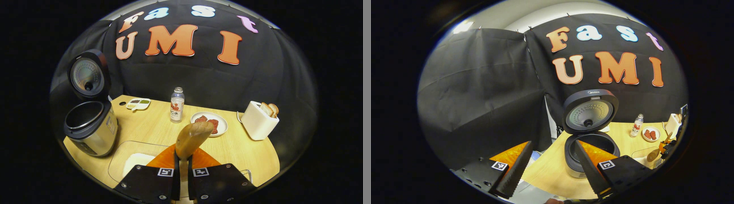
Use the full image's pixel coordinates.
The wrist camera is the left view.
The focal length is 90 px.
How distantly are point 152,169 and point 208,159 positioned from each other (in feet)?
0.21

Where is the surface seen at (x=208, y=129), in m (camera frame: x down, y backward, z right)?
(0.027, -0.080, 0.025)

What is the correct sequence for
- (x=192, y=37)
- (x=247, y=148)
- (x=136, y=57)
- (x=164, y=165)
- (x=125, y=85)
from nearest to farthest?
(x=164, y=165) < (x=247, y=148) < (x=192, y=37) < (x=136, y=57) < (x=125, y=85)

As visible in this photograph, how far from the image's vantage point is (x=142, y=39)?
20.47 inches

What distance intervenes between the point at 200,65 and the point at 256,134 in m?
0.60

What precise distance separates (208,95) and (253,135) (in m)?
0.47

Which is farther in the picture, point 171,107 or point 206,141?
point 171,107

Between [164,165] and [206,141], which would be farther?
[206,141]

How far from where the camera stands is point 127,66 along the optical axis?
0.68m

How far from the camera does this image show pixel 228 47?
1.560 ft

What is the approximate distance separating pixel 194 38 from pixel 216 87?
0.45 m

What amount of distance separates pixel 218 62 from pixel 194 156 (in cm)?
66.0

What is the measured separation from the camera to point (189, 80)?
0.66 metres

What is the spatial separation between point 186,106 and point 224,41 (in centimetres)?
63.9

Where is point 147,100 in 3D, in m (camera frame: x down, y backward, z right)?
(-0.030, -0.680, -0.274)

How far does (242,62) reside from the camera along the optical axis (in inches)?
20.07

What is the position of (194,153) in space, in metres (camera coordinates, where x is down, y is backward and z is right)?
(0.076, -0.106, 0.016)

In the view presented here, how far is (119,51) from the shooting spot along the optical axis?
606 millimetres

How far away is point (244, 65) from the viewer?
0.52 metres

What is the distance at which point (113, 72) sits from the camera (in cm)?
76.3

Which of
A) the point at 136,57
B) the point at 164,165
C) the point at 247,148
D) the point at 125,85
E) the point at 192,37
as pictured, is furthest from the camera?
the point at 125,85

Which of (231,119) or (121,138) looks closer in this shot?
(121,138)

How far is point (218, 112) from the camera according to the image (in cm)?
62.1
